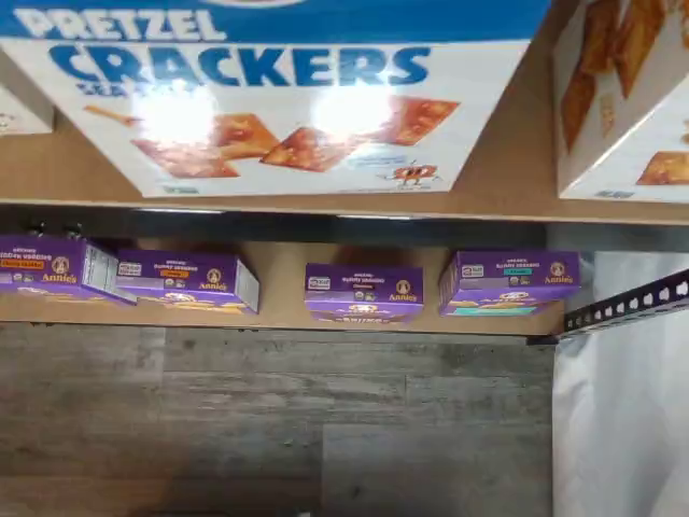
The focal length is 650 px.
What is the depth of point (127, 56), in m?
0.18
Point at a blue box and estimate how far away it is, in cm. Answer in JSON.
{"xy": [279, 86], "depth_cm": 19.3}
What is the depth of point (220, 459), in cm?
98.0
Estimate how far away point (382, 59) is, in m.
0.18
